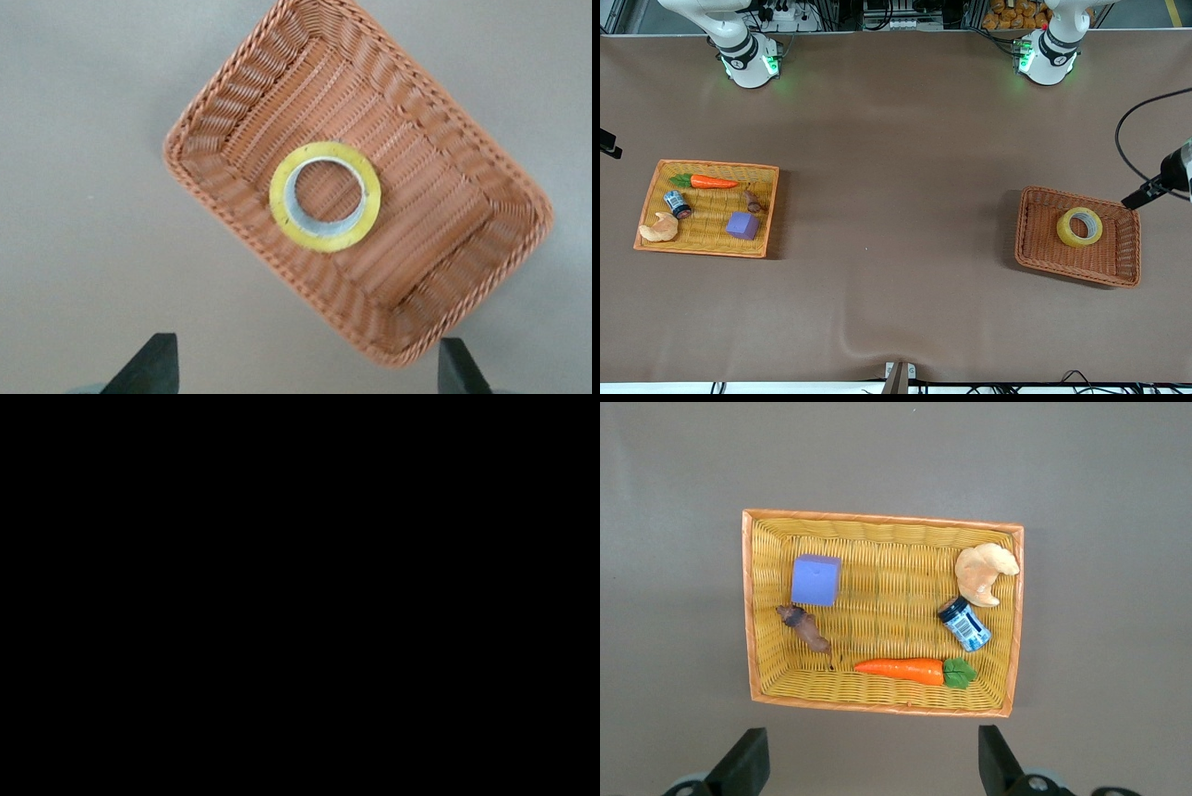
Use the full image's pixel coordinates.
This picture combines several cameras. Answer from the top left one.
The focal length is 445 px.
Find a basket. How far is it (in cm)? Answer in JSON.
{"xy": [242, 64], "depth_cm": 42.9}
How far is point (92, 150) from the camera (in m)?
0.515
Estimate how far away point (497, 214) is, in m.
0.482
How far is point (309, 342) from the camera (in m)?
0.537
